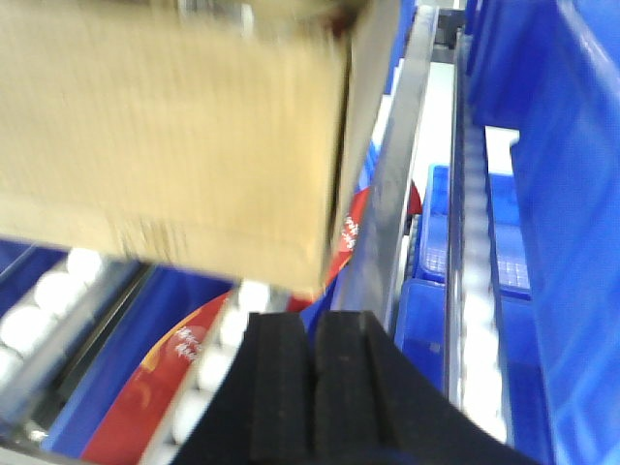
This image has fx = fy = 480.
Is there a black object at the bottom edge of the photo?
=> Yes, there is.
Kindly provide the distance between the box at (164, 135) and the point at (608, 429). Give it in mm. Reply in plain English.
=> Taking depth into account, the box at (164, 135) and the point at (608, 429) are 278 millimeters apart.
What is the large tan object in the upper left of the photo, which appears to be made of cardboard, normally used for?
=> Packing and holding items
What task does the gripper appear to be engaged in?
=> Handling a cardboard box near roller rails
